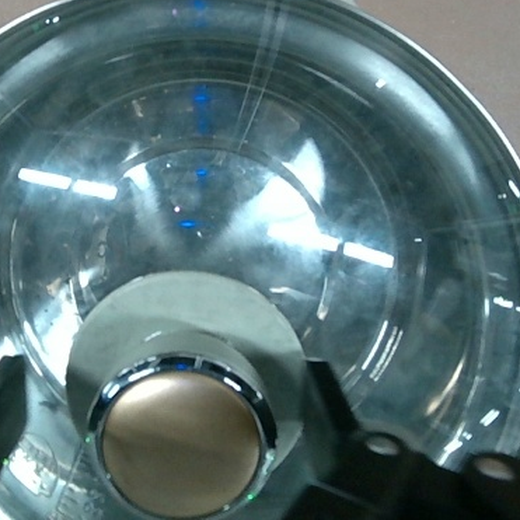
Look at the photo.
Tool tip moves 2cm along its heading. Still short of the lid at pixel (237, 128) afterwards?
Yep
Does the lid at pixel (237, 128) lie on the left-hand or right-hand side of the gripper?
Right
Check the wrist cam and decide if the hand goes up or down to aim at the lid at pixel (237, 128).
Up
